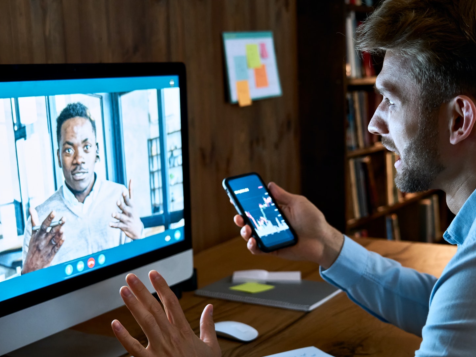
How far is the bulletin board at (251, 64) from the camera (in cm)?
205.7
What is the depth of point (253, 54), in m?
2.068
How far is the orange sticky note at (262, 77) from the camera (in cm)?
212.6
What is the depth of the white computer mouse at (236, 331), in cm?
116.2
